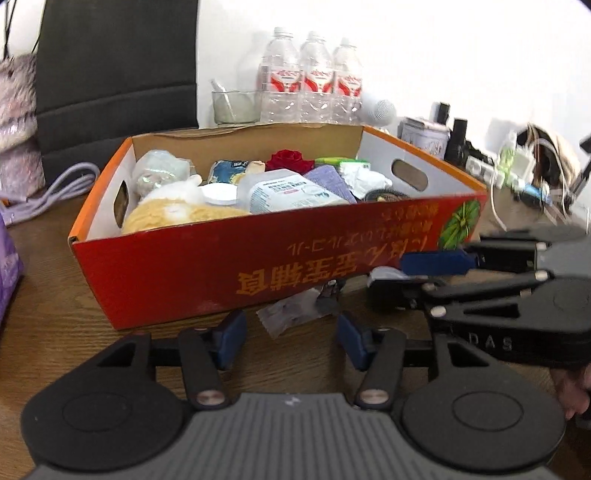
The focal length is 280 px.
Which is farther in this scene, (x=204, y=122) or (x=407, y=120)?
(x=407, y=120)

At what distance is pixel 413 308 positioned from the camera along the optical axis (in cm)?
14.2

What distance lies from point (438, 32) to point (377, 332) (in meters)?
0.723

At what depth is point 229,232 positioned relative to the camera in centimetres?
13.7

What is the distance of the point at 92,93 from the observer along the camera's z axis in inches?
10.48

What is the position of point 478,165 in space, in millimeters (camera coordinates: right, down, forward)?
(404, -167, 506)

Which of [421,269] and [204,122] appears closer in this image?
[421,269]

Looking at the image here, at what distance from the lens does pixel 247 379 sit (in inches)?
5.36

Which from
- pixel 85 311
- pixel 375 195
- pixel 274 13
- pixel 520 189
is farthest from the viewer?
pixel 520 189

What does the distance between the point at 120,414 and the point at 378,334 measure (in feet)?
0.300

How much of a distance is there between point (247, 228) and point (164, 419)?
4.06 inches

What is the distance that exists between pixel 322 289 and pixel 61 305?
20.0 centimetres

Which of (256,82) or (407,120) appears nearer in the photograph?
(256,82)

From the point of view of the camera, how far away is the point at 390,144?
34.6 cm

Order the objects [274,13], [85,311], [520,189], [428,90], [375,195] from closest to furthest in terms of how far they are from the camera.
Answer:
[85,311]
[375,195]
[274,13]
[520,189]
[428,90]

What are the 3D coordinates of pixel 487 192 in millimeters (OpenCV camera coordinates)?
(183, -46, 218)

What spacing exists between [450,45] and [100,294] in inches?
31.83

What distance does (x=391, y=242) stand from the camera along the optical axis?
19.4cm

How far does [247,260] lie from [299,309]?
0.052 metres

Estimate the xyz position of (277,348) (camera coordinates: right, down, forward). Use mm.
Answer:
(-11, 64, 155)

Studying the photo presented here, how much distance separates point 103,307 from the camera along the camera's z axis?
13.3 cm

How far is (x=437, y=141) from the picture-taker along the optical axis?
55.2 cm

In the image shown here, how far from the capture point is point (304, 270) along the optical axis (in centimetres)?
17.5
